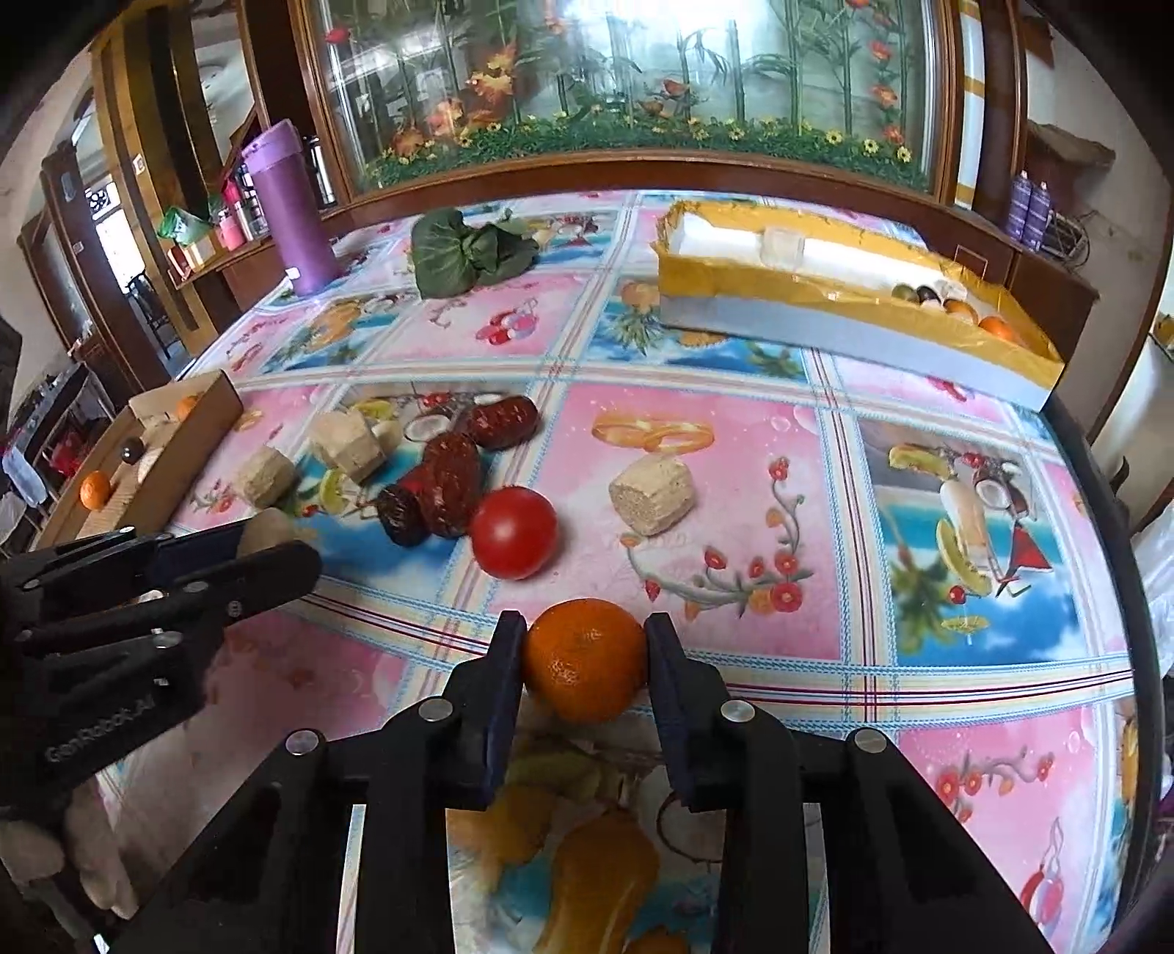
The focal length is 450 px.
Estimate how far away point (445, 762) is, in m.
0.068
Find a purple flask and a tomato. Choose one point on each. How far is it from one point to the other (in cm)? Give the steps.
Purple flask: pixel (291, 203), depth ≈ 33.1 cm
Tomato: pixel (515, 525), depth ≈ 14.4 cm
Difference in the image plane ≈ 44.6 cm
Depth difference = 33.1 - 14.4 = 18.7 cm
Distance = sqrt(difference in the image plane^2 + depth difference^2) = sqrt(44.6^2 + 18.7^2) = 48.4 cm
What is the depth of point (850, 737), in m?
0.066
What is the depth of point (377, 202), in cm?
105.7
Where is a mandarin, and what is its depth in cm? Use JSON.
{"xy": [585, 654], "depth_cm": 10.2}
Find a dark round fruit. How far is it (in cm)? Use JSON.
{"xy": [397, 508], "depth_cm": 16.4}
